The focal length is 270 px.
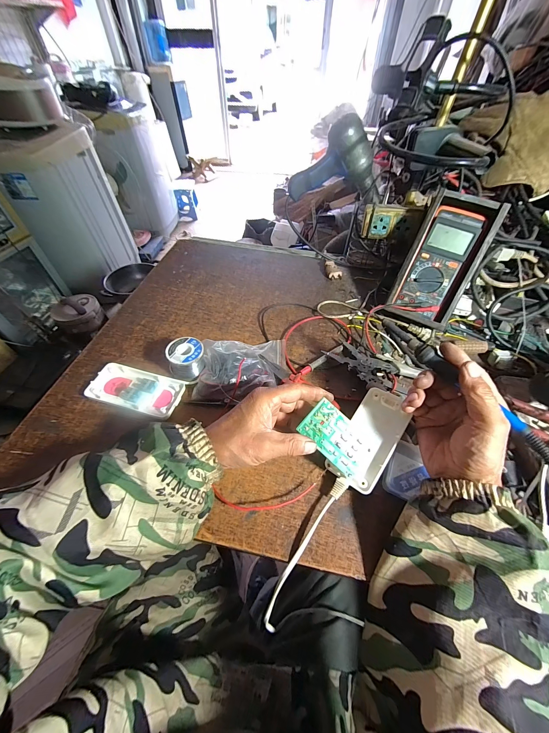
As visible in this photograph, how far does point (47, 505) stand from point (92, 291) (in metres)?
1.588

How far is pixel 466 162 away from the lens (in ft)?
1.192

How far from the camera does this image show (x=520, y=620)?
0.207 meters

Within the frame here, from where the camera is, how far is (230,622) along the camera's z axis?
44.5 centimetres

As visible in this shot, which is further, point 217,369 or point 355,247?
point 355,247

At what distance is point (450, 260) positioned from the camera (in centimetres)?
45.9

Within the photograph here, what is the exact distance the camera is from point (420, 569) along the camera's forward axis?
24.9 centimetres

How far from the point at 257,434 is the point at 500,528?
222 mm

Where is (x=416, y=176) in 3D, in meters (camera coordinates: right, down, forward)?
(0.252, -0.337, 0.479)

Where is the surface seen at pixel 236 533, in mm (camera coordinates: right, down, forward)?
(-41, 182, 293)

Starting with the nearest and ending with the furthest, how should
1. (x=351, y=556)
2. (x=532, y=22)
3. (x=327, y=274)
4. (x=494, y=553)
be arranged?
(x=494, y=553) < (x=351, y=556) < (x=327, y=274) < (x=532, y=22)

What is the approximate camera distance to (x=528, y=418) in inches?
14.38

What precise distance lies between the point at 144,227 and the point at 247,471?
7.487ft

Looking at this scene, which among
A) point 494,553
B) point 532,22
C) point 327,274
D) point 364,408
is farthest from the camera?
point 532,22

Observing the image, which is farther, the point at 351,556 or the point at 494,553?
the point at 351,556

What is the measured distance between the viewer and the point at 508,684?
0.627 ft

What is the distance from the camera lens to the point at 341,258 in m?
0.656

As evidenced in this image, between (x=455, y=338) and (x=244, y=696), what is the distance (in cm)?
61.6

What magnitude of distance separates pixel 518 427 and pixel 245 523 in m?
0.289

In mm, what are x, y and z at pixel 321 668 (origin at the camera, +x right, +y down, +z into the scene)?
(74, 470, 419)

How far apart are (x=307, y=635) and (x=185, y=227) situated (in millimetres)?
2770

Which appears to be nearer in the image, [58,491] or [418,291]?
[58,491]

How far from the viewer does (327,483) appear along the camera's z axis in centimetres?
32.9
